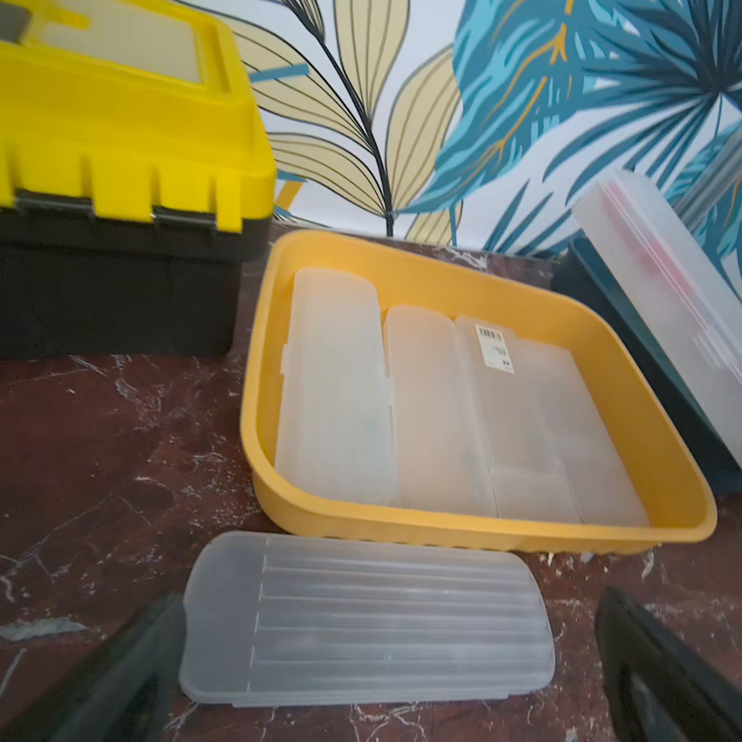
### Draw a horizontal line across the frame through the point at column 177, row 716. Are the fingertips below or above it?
above

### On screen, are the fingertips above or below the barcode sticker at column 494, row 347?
below

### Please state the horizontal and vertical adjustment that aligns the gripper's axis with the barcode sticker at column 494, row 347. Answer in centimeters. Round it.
right by 11 and down by 8

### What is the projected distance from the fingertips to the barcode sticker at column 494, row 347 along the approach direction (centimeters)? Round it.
32

